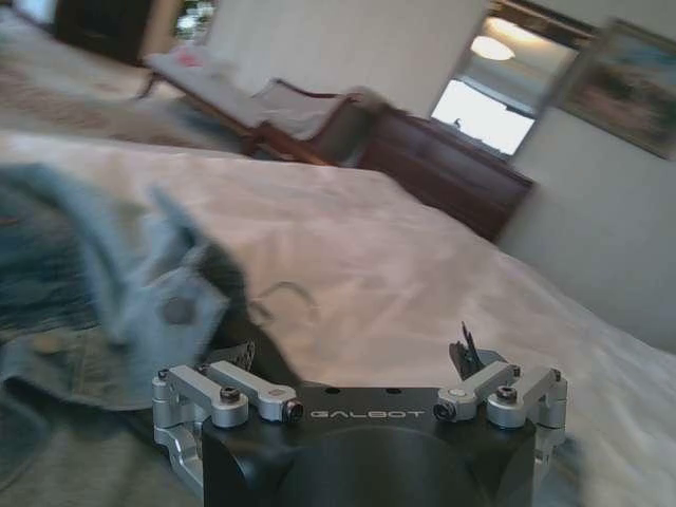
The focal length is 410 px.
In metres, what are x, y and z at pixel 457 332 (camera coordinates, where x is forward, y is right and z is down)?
(0.582, 0.176, 0.108)

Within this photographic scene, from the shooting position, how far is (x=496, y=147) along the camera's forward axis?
306.3 cm

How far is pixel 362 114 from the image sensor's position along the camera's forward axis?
9.713 ft

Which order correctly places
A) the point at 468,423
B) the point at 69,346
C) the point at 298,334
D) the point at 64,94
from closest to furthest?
the point at 468,423 → the point at 69,346 → the point at 298,334 → the point at 64,94

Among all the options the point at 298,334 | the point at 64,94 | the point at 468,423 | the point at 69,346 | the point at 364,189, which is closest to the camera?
the point at 468,423

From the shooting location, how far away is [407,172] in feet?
9.53

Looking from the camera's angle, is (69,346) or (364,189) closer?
(69,346)

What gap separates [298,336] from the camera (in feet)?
1.38

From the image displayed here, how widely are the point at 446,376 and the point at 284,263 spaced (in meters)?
0.23

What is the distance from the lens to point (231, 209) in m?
0.57

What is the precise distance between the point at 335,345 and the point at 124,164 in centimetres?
35.4

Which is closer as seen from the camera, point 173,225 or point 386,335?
point 173,225

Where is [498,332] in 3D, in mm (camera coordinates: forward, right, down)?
(634, 254, 117)

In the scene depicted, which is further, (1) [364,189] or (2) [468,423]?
(1) [364,189]

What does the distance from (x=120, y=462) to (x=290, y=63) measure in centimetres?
386.3

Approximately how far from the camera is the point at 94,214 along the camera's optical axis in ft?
0.95

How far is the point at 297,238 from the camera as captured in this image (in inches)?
22.85

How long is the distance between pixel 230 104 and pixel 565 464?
3.18 meters

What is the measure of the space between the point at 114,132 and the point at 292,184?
6.885 feet

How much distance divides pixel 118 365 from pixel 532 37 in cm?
338.6

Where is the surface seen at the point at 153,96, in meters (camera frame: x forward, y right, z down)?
(3.656, -1.601, -1.422)

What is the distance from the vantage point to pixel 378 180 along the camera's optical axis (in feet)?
4.29

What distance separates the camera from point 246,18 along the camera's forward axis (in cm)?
372.4
